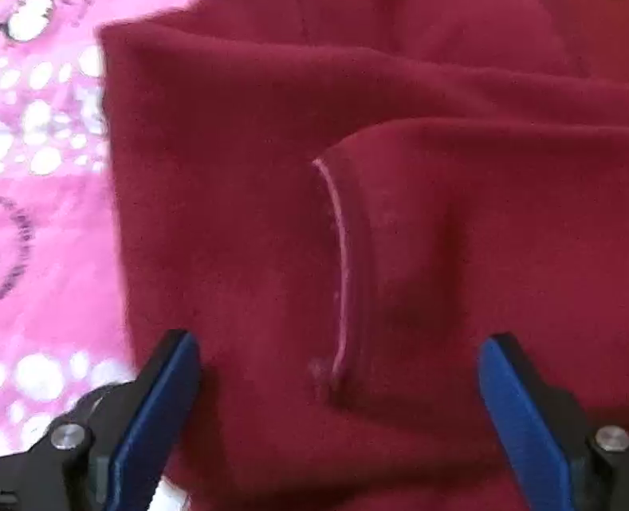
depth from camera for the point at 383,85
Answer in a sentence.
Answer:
It's 14.4 centimetres away.
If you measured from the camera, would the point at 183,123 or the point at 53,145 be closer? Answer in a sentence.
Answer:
Pretty sure it's the point at 183,123.
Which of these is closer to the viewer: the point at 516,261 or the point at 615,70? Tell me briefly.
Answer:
The point at 516,261, I think.
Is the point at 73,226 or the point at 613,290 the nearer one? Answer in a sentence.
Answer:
It's the point at 613,290.
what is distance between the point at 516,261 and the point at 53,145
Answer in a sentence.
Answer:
My estimate is 18.7 centimetres.
